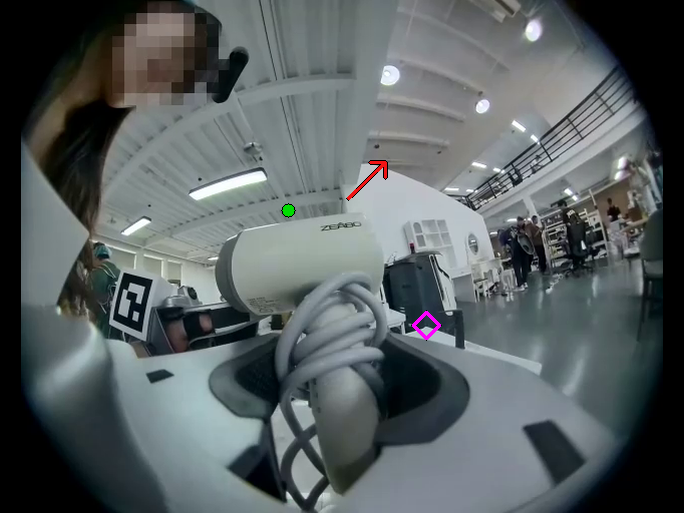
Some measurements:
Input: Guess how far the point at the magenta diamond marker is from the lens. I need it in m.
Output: 1.41 metres
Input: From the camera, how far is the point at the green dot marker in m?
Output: 2.73 metres
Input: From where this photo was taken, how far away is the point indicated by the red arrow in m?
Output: 5.73 metres
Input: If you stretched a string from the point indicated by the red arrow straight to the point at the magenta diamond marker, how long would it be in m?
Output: 6.58 metres
